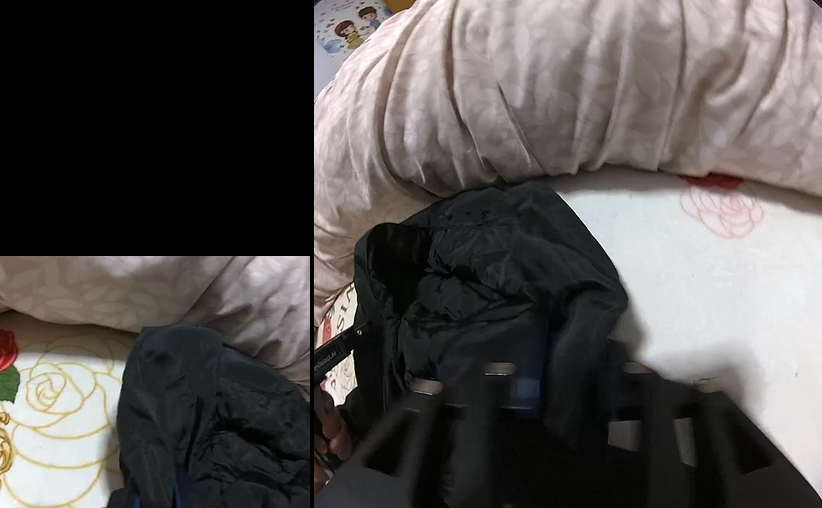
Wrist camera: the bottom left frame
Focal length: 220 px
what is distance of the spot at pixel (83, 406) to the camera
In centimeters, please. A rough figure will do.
about 18 centimeters
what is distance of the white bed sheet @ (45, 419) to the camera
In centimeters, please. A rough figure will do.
about 16 centimeters
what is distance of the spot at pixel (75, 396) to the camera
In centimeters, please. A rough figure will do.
about 18 centimeters
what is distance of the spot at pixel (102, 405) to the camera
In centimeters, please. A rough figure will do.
about 18 centimeters
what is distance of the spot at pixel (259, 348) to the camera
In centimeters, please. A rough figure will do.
about 23 centimeters
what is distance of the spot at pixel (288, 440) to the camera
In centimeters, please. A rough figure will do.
about 17 centimeters
